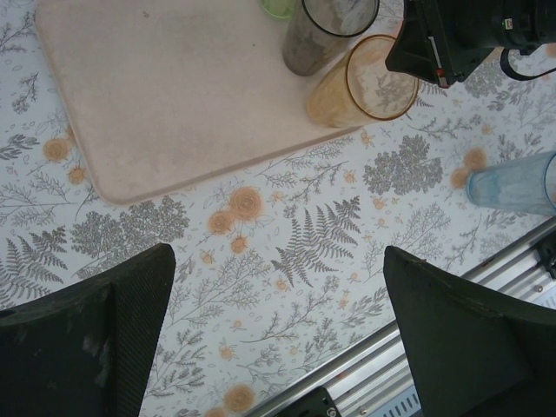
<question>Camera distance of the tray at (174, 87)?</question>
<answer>Approx. 44.0 cm.</answer>
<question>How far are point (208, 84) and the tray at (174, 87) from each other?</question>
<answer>Approx. 4.4 cm.</answer>
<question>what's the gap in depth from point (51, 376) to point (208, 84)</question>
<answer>Approx. 37.7 cm.</answer>
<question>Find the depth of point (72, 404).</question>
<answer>Approx. 7.9 cm.</answer>
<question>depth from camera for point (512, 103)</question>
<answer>Approx. 54.2 cm.</answer>
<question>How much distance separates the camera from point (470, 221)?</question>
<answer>Approx. 52.9 cm.</answer>
